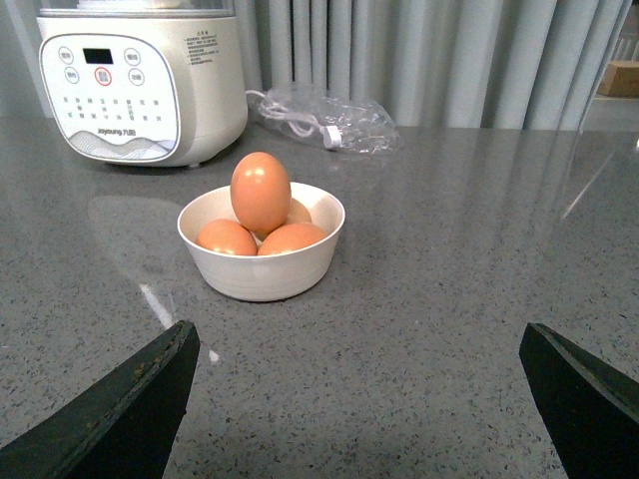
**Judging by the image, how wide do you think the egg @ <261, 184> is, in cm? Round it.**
4

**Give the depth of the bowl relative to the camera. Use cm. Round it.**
25

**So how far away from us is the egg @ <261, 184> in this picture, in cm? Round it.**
26

